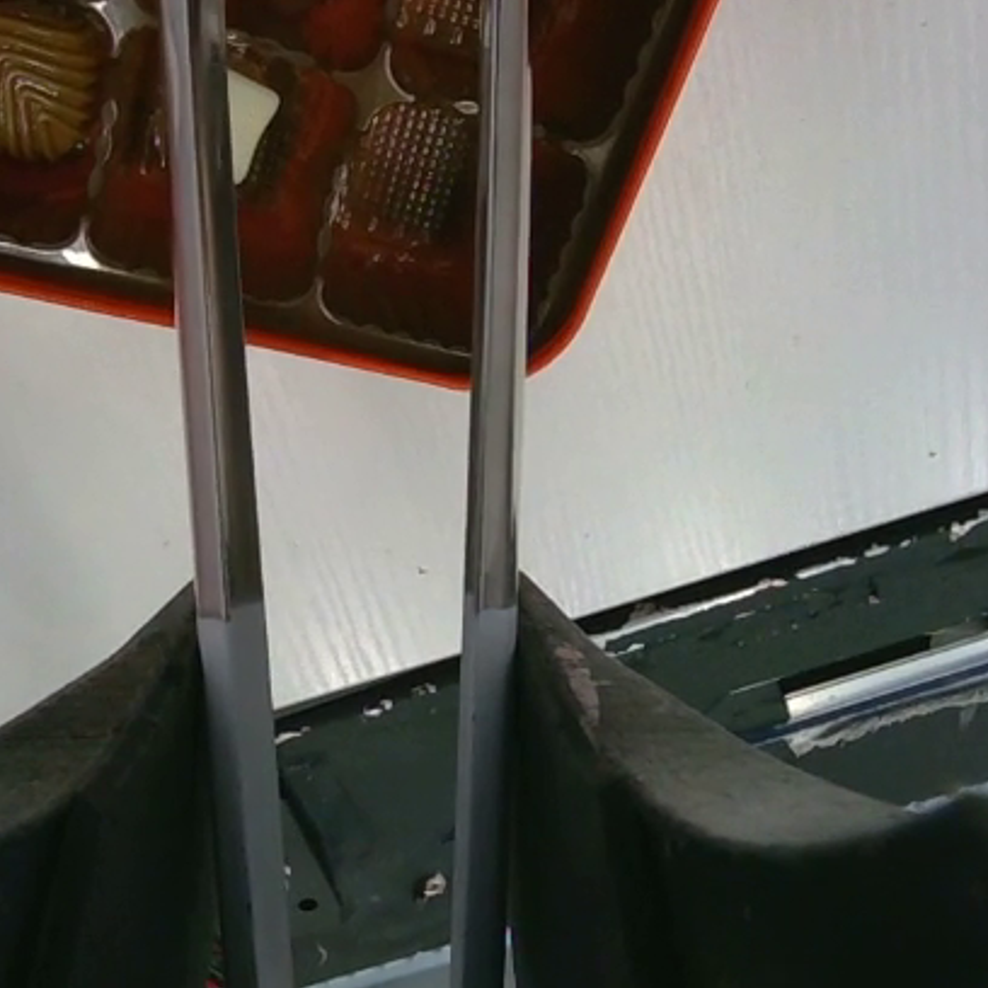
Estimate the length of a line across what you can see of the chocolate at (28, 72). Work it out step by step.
Physical span ≈ 2.7 cm
Opposite edges: (10, 157), (43, 8)
Span in pixels = √((43 - 10)² + (157 - 8)²) = 153 px
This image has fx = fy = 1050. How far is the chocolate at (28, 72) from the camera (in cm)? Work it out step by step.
Distance from the camera = focal length × physical span / span in pixels = 1050 × 2.7 / 153 = 18.5 cm
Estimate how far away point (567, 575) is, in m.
0.30
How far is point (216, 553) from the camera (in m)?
0.11
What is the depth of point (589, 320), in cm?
25.9
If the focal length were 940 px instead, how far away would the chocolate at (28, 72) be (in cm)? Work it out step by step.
Distance from the camera = focal length × physical span / span in pixels = 940 × 2.7 / 153 = 16.6 cm
